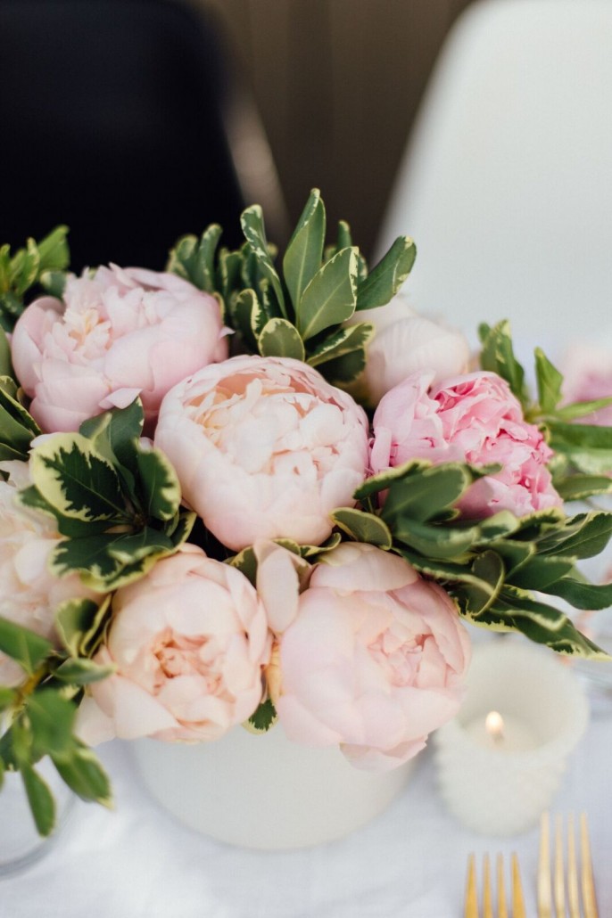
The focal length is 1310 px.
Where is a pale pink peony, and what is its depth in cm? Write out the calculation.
Pixel: (369, 659)
Edges: (362, 766), (378, 550)
Apparent size = sqrt((378 - 362)^2 + (766 - 550)^2) = 217 px
Real size: about 8.8 cm
Depth = focal length * real size / apparent size = 1310 * 8.8 / 217 = 53.1 cm
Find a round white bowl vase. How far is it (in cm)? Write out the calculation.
Pixel: (266, 788)
Edges: (142, 774), (390, 801)
Apparent size = sqrt((390 - 142)^2 + (801 - 774)^2) = 249 px
Real size: about 12.1 cm
Depth = focal length * real size / apparent size = 1310 * 12.1 / 249 = 63.7 cm
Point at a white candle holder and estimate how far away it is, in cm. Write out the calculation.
Pixel: (523, 743)
Edges: (479, 831), (540, 648)
Apparent size = sqrt((540 - 479)^2 + (831 - 648)^2) = 193 px
Real size: about 9.8 cm
Depth = focal length * real size / apparent size = 1310 * 9.8 / 193 = 66.5 cm
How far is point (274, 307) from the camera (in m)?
0.612
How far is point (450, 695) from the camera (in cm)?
53.8
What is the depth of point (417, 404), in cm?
55.2
